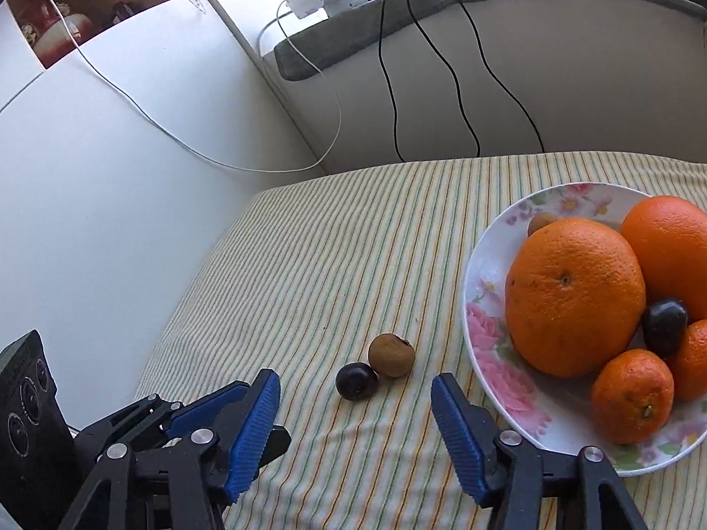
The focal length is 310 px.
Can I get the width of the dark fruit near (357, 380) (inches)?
1.0
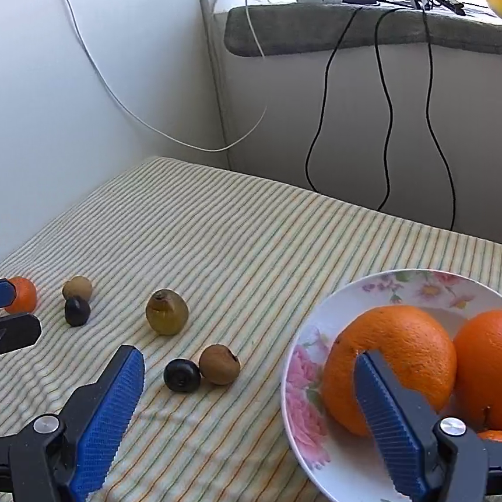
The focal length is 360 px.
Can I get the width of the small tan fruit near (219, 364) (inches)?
1.1
